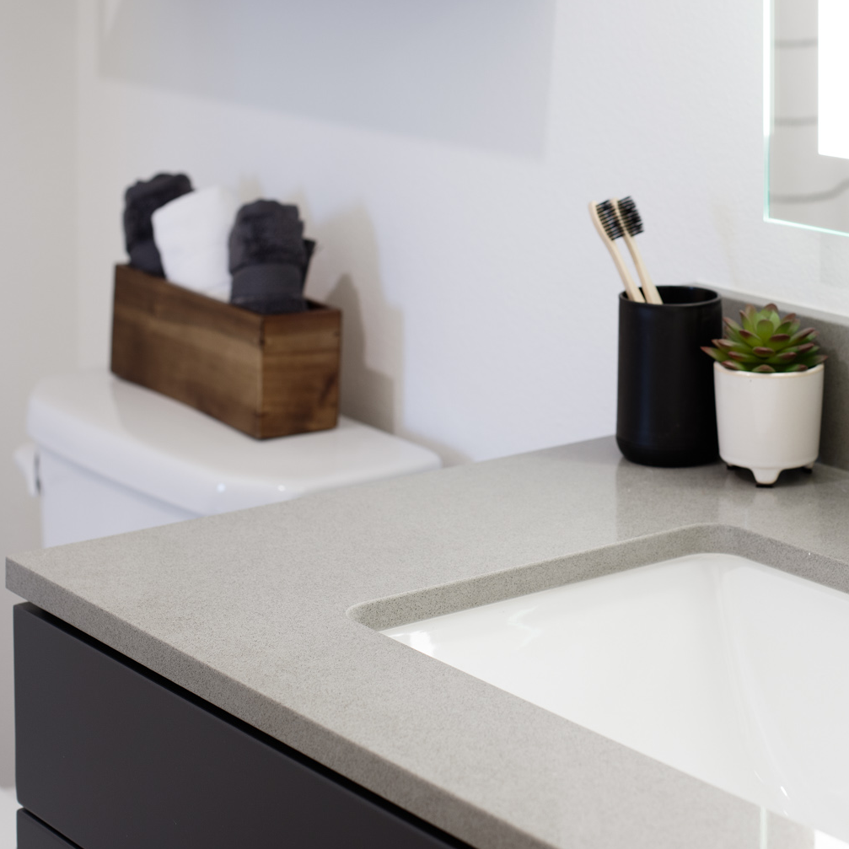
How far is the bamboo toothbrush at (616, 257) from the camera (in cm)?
128.4
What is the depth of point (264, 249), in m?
1.599
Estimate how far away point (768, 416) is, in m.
1.224
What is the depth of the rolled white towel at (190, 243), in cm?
167.3
